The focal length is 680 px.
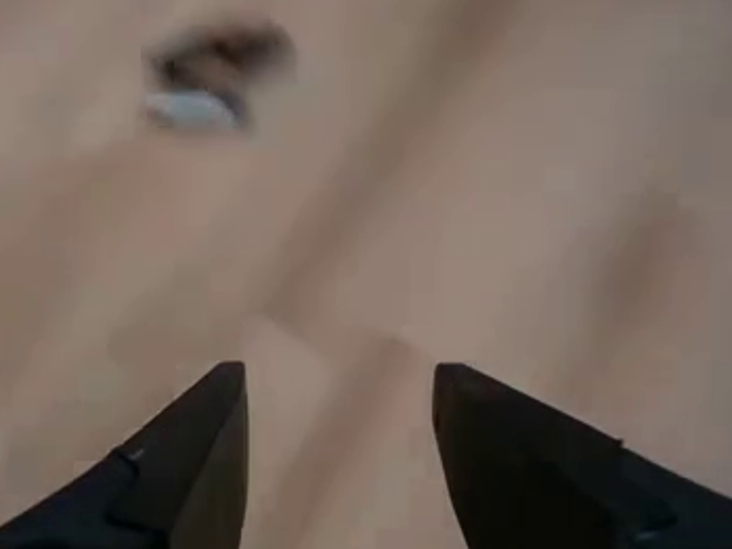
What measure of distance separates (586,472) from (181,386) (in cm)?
22.9

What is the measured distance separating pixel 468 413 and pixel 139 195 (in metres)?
0.23

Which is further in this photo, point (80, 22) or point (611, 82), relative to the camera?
point (611, 82)

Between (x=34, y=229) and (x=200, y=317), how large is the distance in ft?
0.26

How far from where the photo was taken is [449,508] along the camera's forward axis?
29.8 centimetres

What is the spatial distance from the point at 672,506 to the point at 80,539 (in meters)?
0.05

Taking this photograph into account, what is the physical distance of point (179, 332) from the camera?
281 mm

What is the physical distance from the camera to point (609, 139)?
0.36 m

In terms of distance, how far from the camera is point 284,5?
1.067ft

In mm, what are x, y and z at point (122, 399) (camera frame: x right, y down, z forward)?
(-100, 51, 269)

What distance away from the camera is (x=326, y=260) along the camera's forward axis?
0.30m

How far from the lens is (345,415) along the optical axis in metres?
0.29

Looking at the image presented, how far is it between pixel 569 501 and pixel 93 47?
29.5 cm

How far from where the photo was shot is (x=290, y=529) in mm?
278

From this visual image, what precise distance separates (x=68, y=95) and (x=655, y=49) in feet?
0.98

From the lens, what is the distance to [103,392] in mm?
267

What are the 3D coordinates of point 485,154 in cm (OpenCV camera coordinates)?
(5.6, -5.8, 33.8)

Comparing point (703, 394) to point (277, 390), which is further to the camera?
point (703, 394)

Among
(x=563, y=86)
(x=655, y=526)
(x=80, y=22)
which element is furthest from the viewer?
(x=563, y=86)

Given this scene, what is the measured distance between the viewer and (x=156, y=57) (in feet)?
0.99

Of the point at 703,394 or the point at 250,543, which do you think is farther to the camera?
the point at 703,394

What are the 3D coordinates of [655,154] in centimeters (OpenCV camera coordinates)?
(14.5, -6.1, 36.4)

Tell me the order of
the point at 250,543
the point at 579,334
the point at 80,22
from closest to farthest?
the point at 250,543 → the point at 80,22 → the point at 579,334
